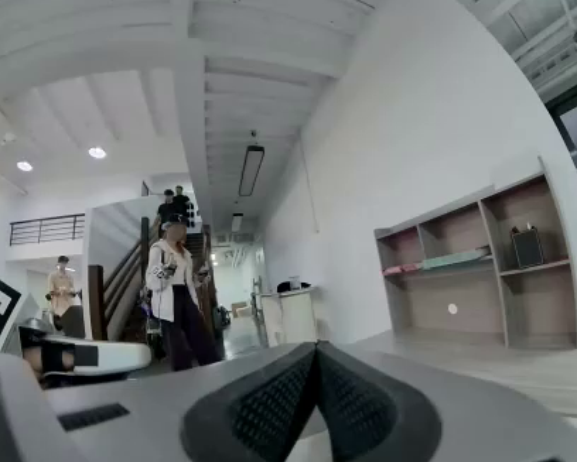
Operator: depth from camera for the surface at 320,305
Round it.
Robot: about 223 cm
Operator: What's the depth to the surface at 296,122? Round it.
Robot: about 238 cm
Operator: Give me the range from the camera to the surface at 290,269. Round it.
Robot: about 315 cm
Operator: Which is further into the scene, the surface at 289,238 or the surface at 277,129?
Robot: the surface at 289,238
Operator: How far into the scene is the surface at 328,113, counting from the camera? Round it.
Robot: about 184 cm
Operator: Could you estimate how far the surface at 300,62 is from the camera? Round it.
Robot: about 144 cm
